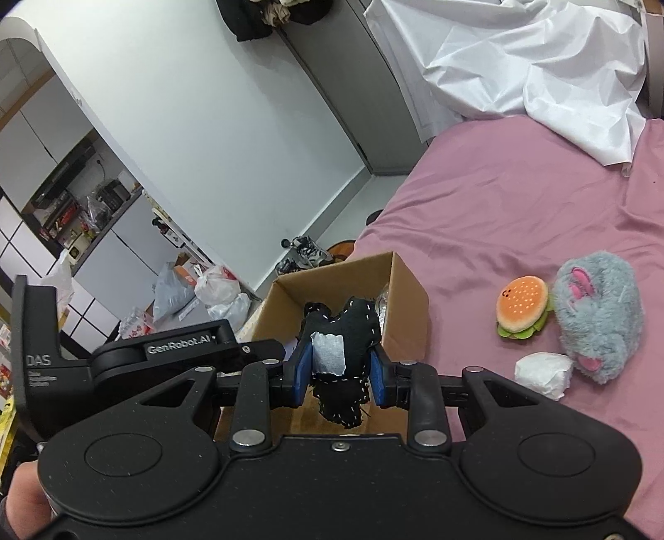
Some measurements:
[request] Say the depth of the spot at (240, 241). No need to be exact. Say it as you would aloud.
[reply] Four feet
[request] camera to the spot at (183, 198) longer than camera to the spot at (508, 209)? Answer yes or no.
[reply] Yes
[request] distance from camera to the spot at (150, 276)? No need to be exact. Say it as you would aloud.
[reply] Seven feet
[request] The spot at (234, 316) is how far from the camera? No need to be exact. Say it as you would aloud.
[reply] Four feet
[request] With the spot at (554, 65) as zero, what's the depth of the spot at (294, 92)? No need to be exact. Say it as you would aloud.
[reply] Three feet
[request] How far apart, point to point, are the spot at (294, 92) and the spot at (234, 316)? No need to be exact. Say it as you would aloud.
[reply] Four feet
